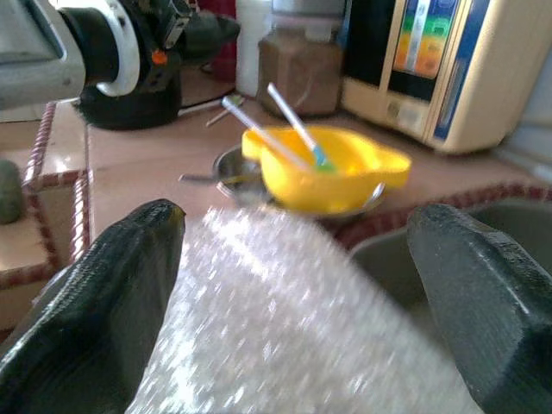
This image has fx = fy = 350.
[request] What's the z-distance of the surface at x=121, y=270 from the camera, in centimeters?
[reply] 6.4 cm.
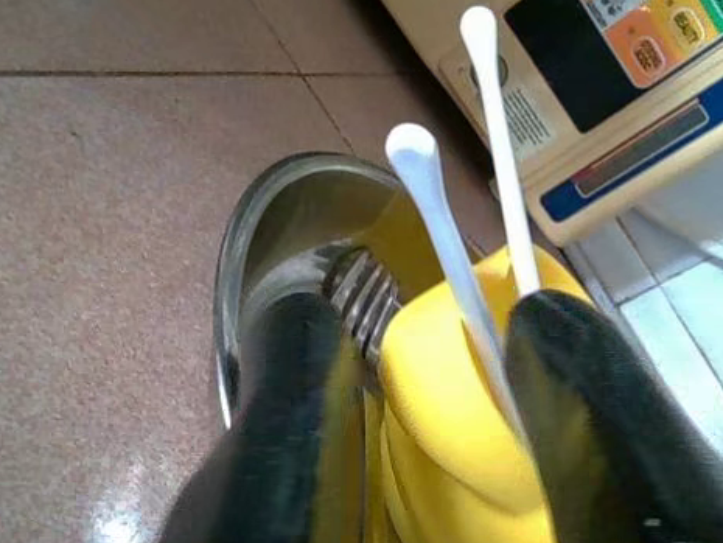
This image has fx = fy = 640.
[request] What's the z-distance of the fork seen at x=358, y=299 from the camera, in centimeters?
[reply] 16.0 cm.
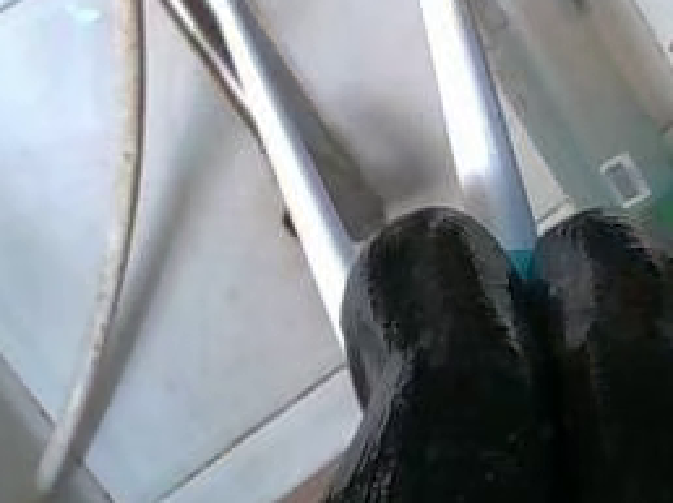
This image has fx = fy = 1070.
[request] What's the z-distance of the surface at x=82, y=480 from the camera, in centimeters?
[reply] 52.8 cm.
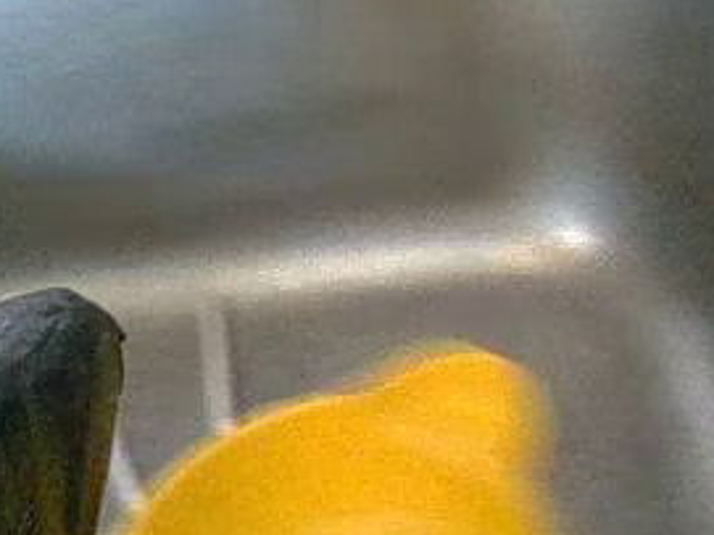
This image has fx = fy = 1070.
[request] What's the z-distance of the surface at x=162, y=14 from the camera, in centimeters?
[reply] 30.6 cm.
